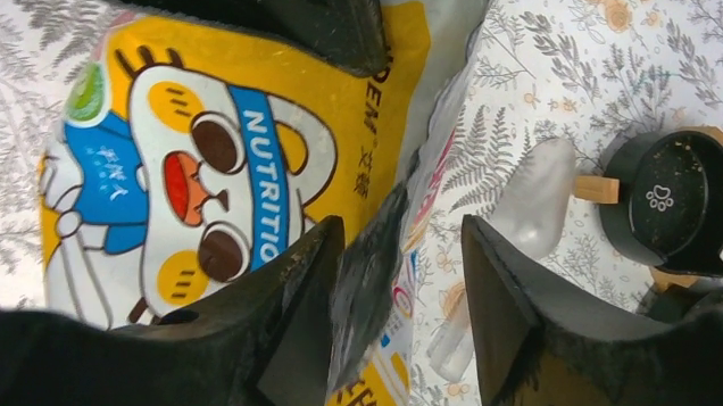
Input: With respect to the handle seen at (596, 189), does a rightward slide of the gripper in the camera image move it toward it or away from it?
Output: Toward it.
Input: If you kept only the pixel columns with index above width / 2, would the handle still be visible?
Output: Yes.
